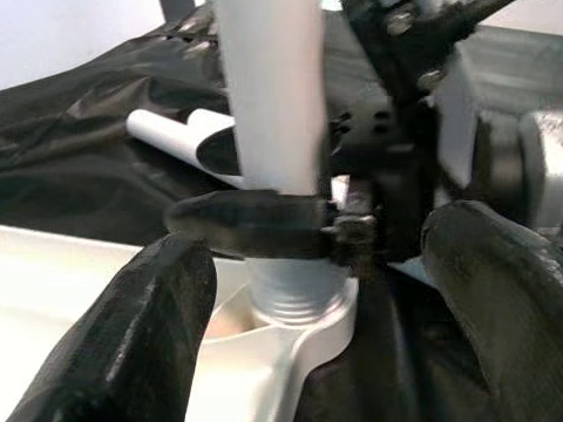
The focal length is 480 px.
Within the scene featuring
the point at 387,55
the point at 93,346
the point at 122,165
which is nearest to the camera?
the point at 93,346

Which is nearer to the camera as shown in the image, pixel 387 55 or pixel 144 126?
pixel 387 55

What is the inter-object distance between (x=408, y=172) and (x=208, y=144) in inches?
4.75

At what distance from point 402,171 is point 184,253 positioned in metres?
0.110

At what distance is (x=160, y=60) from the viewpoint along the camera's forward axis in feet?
1.588

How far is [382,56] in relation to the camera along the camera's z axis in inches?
6.30

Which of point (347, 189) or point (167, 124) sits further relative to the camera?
point (167, 124)

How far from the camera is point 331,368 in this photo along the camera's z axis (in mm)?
224

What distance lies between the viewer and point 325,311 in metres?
0.225

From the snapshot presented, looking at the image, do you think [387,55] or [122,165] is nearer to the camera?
[387,55]

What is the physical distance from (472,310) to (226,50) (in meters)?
0.127

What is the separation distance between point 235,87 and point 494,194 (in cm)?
10.7

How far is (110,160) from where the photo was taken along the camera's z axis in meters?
0.369

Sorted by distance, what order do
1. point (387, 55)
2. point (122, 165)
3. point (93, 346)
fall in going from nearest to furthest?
point (93, 346)
point (387, 55)
point (122, 165)

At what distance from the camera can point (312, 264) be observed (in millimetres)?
208

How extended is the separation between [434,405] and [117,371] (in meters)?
0.180

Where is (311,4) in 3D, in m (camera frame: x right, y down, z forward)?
(0.010, -0.071, 0.160)

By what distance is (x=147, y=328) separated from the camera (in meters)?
0.067

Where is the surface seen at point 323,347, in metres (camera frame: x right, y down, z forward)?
(0.019, 0.063, 0.223)

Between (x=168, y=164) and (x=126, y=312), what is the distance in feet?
0.997

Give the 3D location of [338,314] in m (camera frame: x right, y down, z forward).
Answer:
(0.027, 0.049, 0.225)

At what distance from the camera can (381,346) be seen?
0.748 feet

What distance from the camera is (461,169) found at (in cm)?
17.1
